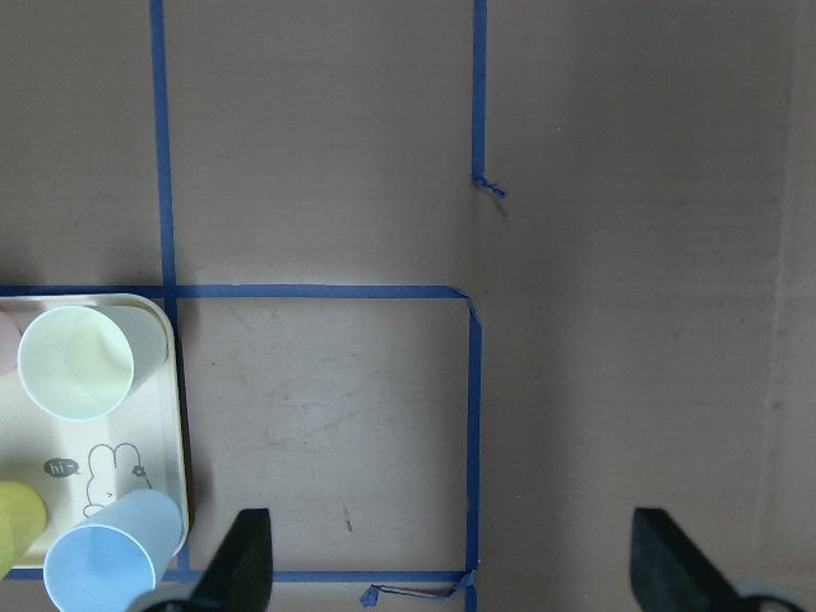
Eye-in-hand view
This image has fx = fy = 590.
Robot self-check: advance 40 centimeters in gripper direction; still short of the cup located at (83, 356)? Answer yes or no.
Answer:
no
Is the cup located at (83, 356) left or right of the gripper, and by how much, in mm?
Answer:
275 to the left
